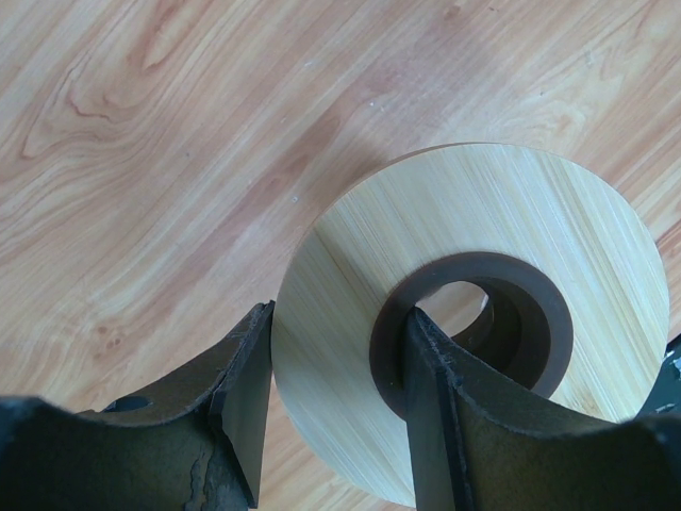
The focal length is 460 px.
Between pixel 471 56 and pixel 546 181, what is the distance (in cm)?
15.8

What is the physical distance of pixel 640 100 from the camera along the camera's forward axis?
0.872 ft

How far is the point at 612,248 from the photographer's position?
13.0 centimetres

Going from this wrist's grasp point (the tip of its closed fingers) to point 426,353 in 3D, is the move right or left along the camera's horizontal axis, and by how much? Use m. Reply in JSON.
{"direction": "right", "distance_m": 0.020}

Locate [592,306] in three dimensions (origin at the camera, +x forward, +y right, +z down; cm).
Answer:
(13.4, 7.4, 1.5)

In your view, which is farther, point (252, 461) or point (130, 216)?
point (130, 216)

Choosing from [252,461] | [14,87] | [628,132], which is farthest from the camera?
[628,132]

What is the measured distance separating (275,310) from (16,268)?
22.1 cm

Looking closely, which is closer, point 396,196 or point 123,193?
point 396,196

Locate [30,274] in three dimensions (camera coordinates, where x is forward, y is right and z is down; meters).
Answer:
(0.272, -0.184, 0.011)

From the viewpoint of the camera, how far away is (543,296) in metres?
0.132

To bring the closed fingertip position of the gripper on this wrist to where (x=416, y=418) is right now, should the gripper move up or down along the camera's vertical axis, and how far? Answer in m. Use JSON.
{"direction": "down", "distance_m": 0.024}

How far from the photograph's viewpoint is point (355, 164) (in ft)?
0.873

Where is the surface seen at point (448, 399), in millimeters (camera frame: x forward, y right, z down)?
(86, 20, 27)

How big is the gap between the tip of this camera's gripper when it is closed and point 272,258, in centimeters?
13.7

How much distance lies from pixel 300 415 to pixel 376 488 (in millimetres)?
37

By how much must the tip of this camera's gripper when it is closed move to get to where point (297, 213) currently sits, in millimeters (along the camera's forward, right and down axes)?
(123, -25, -44)

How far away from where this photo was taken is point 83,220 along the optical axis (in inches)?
10.46

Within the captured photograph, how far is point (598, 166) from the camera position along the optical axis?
0.275m

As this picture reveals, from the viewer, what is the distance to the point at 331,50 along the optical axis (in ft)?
0.816

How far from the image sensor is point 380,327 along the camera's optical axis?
0.134 metres

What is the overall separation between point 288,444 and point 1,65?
281 millimetres

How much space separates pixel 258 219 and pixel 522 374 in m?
0.175

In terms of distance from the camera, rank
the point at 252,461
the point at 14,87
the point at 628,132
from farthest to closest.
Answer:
the point at 628,132, the point at 14,87, the point at 252,461

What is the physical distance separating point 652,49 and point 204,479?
0.312 m

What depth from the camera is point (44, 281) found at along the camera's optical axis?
274mm

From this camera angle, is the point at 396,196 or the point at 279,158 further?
the point at 279,158
